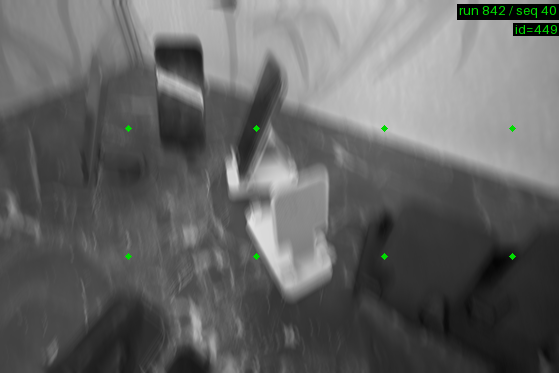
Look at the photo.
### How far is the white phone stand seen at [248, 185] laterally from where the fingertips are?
left: 3 mm

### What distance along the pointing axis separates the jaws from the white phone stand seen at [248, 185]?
223 mm

